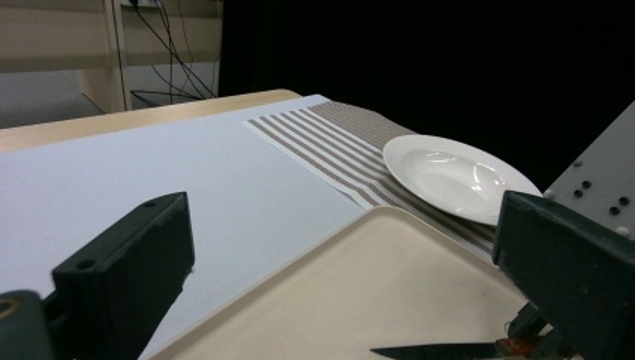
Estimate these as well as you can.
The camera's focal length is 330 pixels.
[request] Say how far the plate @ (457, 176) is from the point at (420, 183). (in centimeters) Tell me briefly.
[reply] Roughly 7.0 cm in a straight line.
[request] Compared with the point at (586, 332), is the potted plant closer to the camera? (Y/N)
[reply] The camera can't see the potted plant from here.
